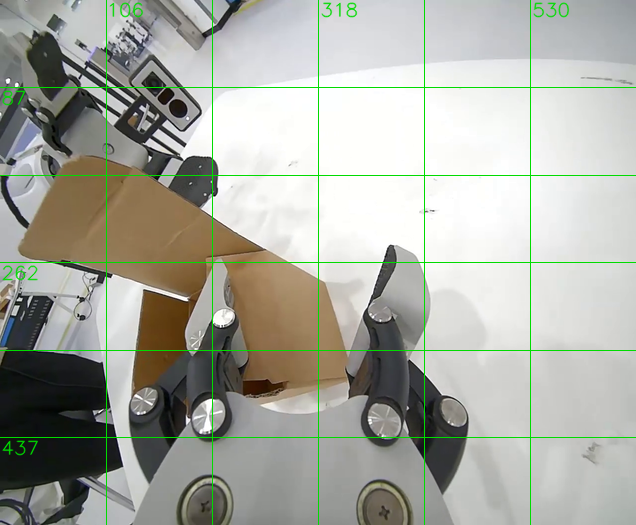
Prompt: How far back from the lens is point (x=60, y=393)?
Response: 22.4 inches

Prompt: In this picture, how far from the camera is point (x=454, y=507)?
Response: 4.5 inches

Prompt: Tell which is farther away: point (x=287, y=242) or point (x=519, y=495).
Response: point (x=287, y=242)

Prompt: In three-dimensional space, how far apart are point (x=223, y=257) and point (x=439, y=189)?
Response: 6.4 inches

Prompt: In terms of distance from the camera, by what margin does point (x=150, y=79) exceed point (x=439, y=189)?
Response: 1.6 inches

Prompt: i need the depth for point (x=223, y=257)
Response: 5.2 inches

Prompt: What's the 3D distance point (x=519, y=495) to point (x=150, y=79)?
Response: 15.8 inches

